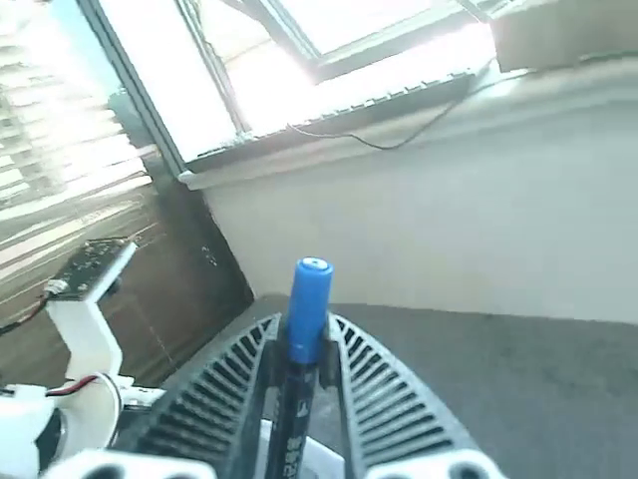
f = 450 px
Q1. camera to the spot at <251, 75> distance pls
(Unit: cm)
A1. 123.3

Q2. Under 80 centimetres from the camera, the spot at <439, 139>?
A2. Yes

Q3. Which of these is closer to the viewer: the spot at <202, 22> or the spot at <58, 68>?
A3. spot at <58, 68>

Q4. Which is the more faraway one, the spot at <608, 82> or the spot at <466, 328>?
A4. spot at <466, 328>

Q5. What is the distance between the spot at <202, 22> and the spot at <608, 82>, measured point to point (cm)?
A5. 69.2

